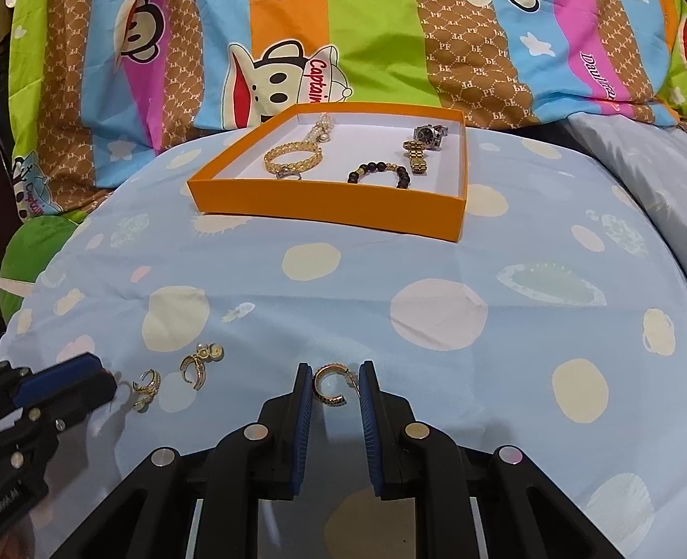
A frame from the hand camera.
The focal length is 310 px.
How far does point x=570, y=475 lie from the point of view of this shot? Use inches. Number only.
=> 3.2
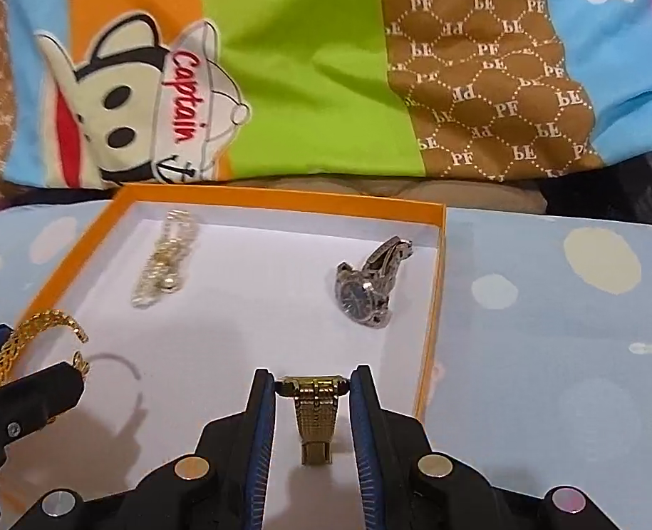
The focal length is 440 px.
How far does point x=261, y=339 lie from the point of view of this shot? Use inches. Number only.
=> 8.4
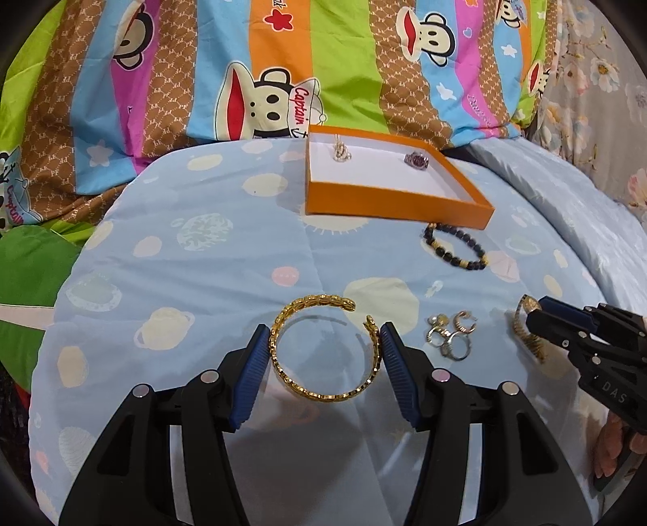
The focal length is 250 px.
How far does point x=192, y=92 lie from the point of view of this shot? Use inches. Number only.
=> 13.9
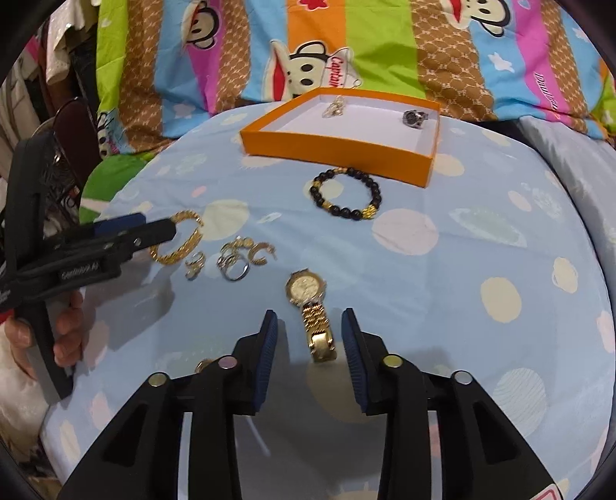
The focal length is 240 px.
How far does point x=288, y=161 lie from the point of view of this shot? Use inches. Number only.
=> 9.4
